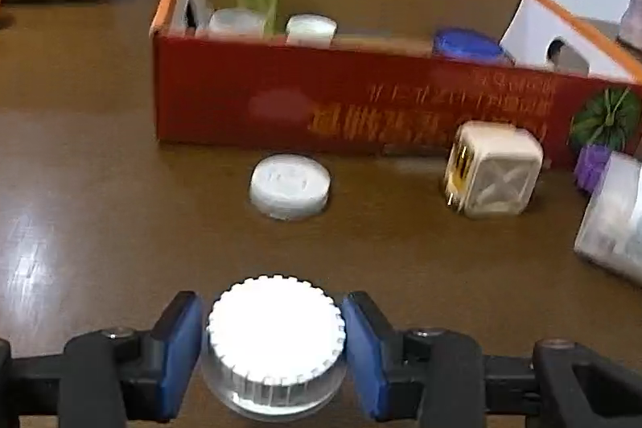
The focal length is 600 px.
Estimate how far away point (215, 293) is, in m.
0.249
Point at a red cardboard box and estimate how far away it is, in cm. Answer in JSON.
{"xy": [399, 100], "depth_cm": 33.4}
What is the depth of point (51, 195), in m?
0.294
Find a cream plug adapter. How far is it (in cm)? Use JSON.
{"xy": [492, 169], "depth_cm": 30.2}
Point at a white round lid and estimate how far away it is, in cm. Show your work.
Pixel: (290, 187)
Edges: (248, 187), (330, 187)
Apparent size = 330 - 248 = 82 px
True size: about 4.2 cm
Distance from the camera = focal length * true size / apparent size = 600 * 4.2 / 82 = 30.7 cm
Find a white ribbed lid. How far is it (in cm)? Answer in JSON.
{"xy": [274, 340], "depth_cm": 14.6}
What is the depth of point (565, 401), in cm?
7.4
